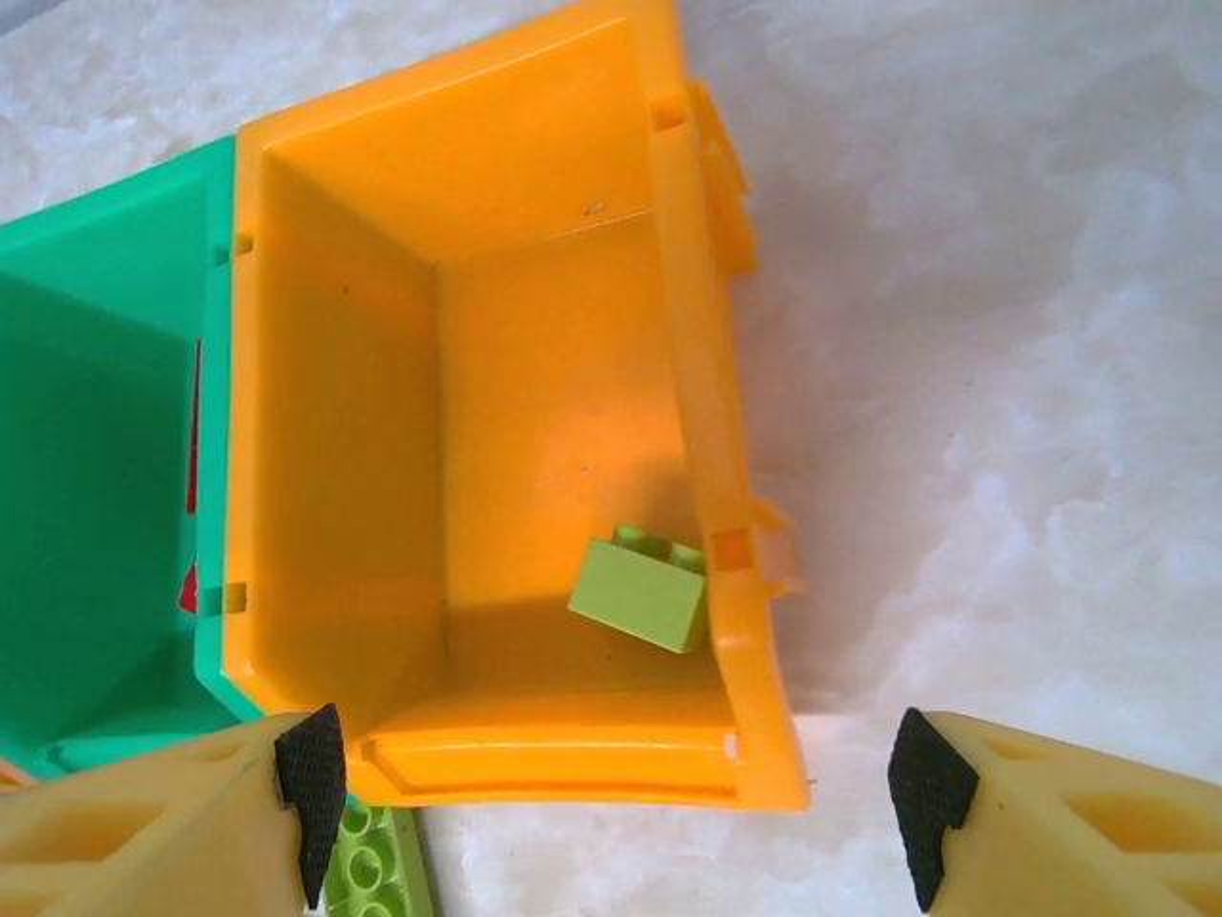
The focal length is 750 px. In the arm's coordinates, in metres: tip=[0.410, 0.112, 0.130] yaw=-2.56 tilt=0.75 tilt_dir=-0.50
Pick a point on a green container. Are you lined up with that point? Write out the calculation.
Green container: at (111, 276)
Where the gripper would land if it went straight down: (730, 702)
Gap right in the picture ≈ -0.205 m
Gap up in the picture ≈ 0.127 m
Picture right, in the arm's axes = (cos(yaw), sin(yaw)) = (cos(-2.56), sin(-2.56)) = (-0.836, -0.549)
Picture up, in the arm's axes = (-sin(yaw), cos(yaw)) = (0.549, -0.836)
Move = gap right · picture right + gap up · picture up = -0.205 · (-0.836, -0.549) + 0.127 · (0.549, -0.836) = (0.241, 0.006) m
Goal = tip + move = (0.410, 0.112) + (0.241, 0.006) = (0.651, 0.118) m
Distance to move = √(0.241² + 0.006²) = 0.241 m
Lined up (within 0.02 m)? 0.241 ≥ 0.02, so no
